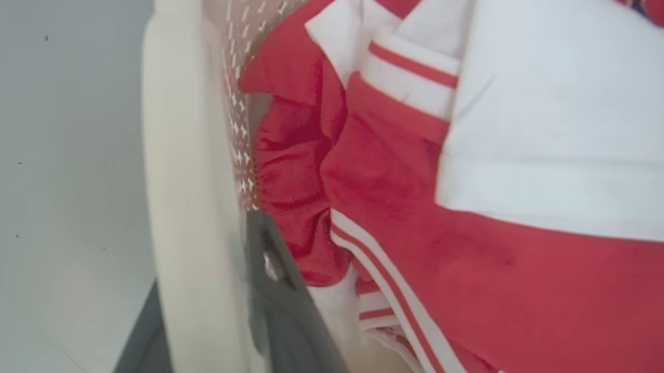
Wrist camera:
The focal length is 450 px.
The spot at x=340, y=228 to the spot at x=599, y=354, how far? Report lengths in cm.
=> The distance is about 8.5 cm.
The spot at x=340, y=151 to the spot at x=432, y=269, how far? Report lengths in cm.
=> The distance is about 4.8 cm.
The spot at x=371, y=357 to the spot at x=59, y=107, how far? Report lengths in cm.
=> The distance is about 21.1 cm.
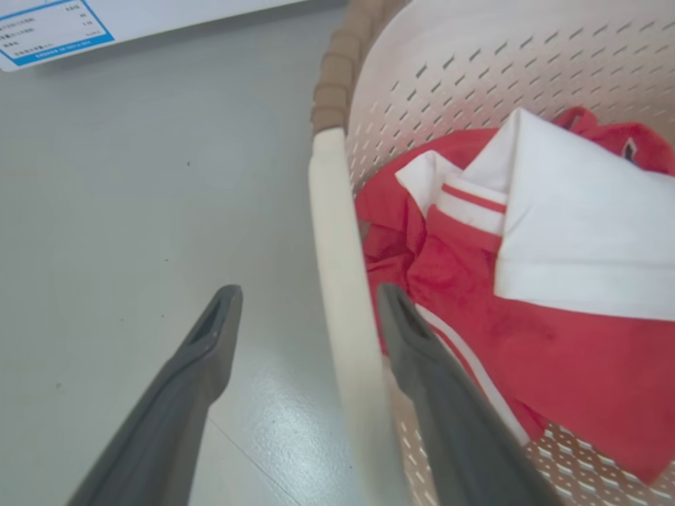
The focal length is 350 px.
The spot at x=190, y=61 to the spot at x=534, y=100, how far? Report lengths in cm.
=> The distance is about 23.4 cm.
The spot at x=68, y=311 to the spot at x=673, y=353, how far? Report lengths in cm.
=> The distance is about 35.8 cm.
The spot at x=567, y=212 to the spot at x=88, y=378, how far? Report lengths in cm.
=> The distance is about 31.3 cm.
